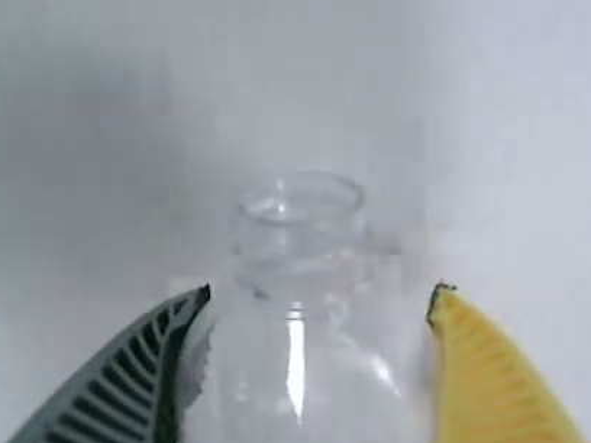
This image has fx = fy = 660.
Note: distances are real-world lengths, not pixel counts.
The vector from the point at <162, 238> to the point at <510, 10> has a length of 3 inches.
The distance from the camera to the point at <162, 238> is 5 inches.
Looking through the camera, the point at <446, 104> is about 5 inches away.
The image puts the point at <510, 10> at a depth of 4 inches.
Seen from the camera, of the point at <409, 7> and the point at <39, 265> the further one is the point at <39, 265>.
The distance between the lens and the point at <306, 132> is 5 inches.
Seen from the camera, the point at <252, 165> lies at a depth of 5 inches.
